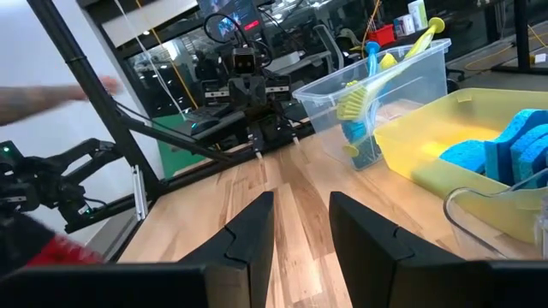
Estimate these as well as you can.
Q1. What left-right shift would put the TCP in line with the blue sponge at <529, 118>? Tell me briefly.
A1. 248mm right, roughly.

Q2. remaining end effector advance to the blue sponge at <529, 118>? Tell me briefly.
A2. Looks like 185mm.

